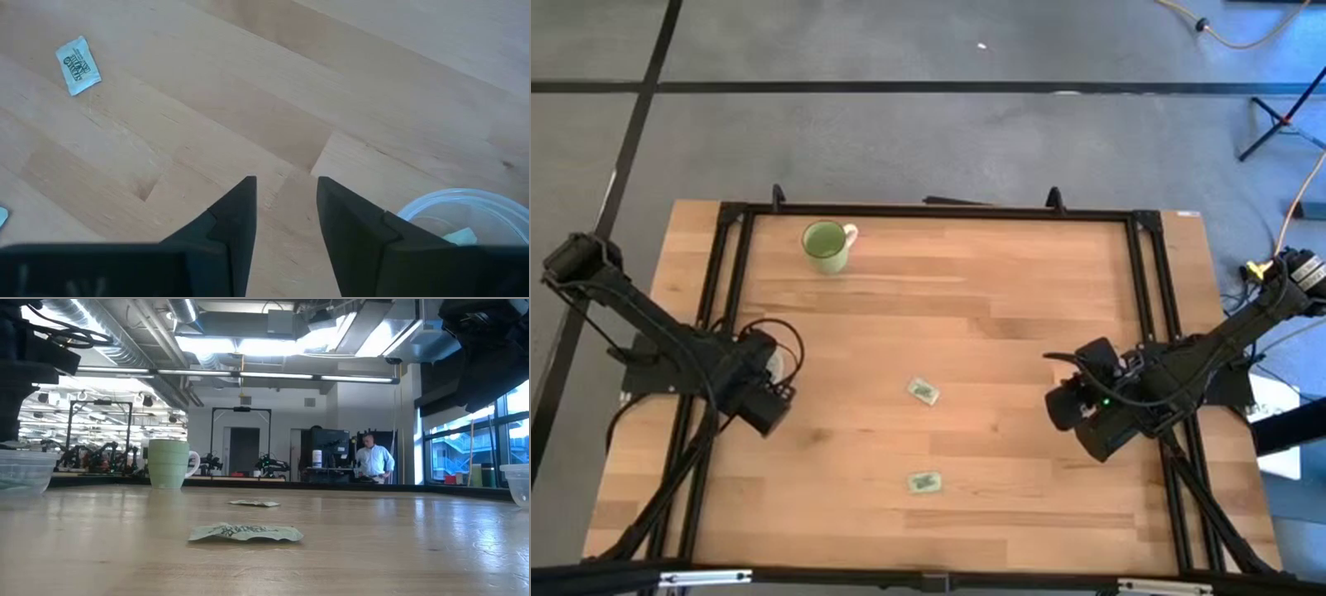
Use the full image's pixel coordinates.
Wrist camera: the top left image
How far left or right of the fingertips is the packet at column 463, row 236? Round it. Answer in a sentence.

The TCP must translate sideways to align with the packet at column 463, row 236, by 14 cm to the right.

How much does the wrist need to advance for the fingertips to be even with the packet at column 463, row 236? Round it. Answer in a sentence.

The fingertips would come level with the packet at column 463, row 236 after a forward move of 7 cm.

